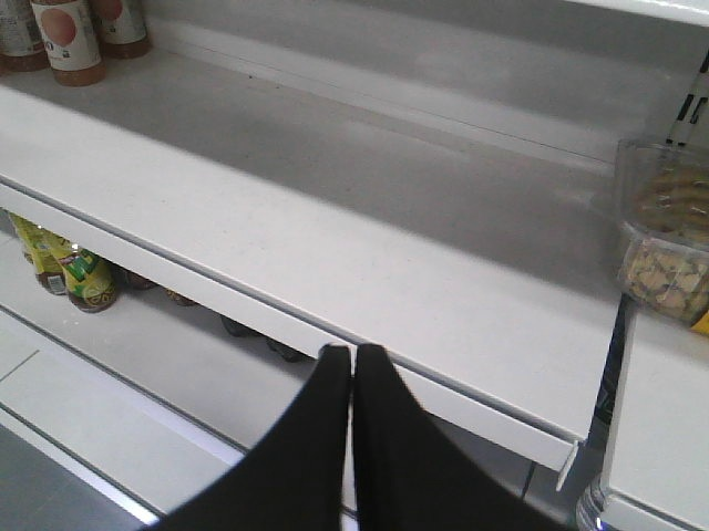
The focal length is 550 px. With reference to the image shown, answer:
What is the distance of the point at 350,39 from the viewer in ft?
2.234

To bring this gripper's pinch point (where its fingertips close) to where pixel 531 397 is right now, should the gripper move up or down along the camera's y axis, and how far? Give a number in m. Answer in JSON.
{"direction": "down", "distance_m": 0.078}

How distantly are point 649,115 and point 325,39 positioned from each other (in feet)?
1.270

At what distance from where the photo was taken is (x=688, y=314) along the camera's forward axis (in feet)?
1.424

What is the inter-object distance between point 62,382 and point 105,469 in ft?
0.491

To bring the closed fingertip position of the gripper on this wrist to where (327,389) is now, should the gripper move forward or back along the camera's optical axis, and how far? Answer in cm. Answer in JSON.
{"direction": "back", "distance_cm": 2.6}

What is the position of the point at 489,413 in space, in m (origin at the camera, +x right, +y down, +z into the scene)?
(0.095, 0.118, 0.392)

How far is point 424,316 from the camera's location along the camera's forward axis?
0.454 m

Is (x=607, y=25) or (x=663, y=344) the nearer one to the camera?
(x=663, y=344)

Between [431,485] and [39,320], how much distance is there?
0.900 m

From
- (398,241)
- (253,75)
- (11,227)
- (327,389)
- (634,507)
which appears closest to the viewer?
(327,389)

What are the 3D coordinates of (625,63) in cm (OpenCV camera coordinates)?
(26.5, -18.2, 54.5)

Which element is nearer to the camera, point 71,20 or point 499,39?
point 499,39

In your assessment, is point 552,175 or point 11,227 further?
point 11,227

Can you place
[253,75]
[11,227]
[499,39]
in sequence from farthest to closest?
1. [11,227]
2. [253,75]
3. [499,39]

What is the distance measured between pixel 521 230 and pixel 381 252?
14.5 cm

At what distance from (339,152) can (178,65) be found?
1.089 feet

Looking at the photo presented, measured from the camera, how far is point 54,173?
599 mm

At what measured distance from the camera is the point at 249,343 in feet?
2.626

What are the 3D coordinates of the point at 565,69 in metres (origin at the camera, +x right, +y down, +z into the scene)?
(0.218, -0.187, 0.576)

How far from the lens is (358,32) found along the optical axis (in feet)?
2.200

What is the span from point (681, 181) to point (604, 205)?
127 millimetres

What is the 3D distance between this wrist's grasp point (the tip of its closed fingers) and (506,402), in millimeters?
304

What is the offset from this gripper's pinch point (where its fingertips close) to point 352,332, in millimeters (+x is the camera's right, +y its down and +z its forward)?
(-3, 38, 320)

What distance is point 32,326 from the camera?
2.707ft

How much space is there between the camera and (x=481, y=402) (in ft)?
1.316

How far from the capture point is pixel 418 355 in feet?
1.387
